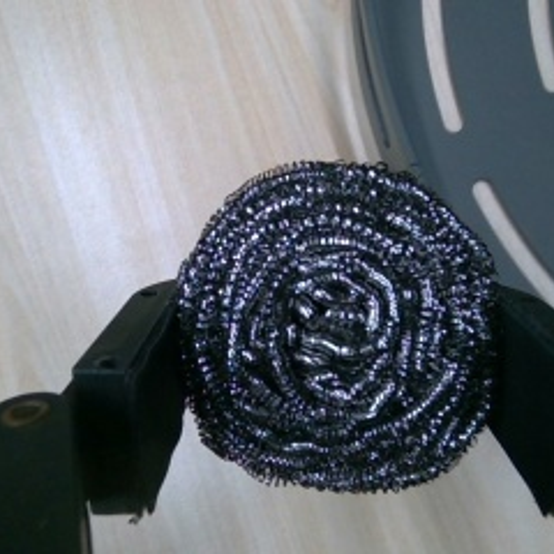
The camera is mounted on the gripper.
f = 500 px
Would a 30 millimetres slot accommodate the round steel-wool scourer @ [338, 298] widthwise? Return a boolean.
false
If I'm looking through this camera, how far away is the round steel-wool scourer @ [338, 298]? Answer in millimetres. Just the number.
69
